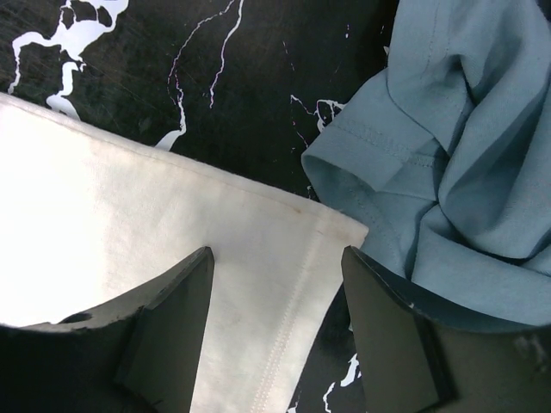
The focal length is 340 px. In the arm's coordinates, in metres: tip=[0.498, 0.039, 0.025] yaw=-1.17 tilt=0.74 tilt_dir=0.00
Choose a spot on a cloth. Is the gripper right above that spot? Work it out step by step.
Cloth: at (435, 157)
Spot straight below the gripper: (269, 249)
Gap right in the image ≈ 0.082 m
Gap up in the image ≈ 0.041 m
Image right, in the arm's axes = (cos(yaw), sin(yaw)) = (cos(-1.17), sin(-1.17)) = (0.390, -0.921)
Image up, in the arm's axes = (-sin(yaw), cos(yaw)) = (0.921, 0.390)
Move = gap right * image right + gap up * image up = 0.082 * (0.390, -0.921) + 0.041 * (0.921, 0.390) = (0.070, -0.060) m
New position = tip + move = (0.498, 0.039) + (0.070, -0.060) = (0.568, -0.021) m
Length of the move = sqrt(0.070^2 + (-0.060)^2) = 0.092 m
Lined up (within 0.02 m)? 0.092 >= 0.02, so no
